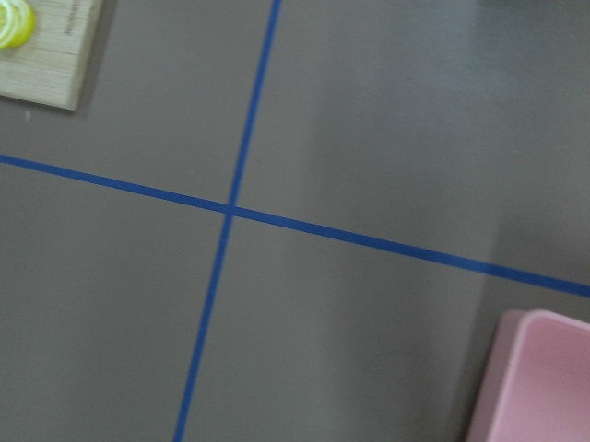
What is the depth value of point (476, 160) (cm)?
~39.9 cm
Estimate, in the real 3D scene, the distance from point (476, 160) to point (119, 169). Give it in cm.
~38.7 cm
From where this photo was taken, how far away is point (573, 297) (cm)?
~37.0 cm
How far back from the lens is point (308, 252) (cm)?
~43.3 cm
